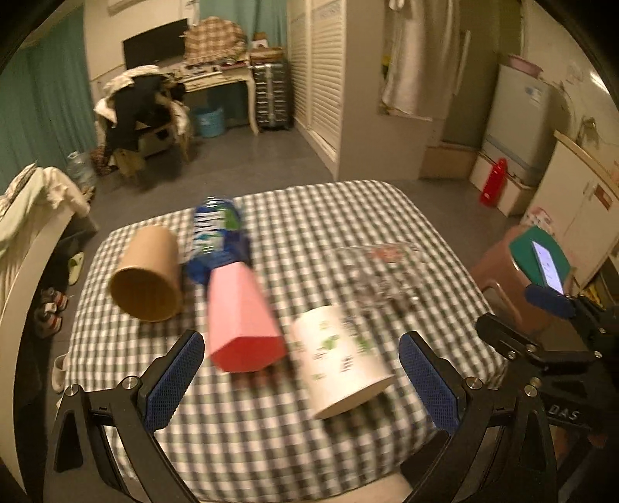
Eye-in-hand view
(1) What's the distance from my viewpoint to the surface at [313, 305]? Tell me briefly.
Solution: Somewhere near 10.2 inches.
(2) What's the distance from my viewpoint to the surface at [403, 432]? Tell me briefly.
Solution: Somewhere near 6.5 inches.
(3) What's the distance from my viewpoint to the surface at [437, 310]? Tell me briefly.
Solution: Somewhere near 9.8 inches.
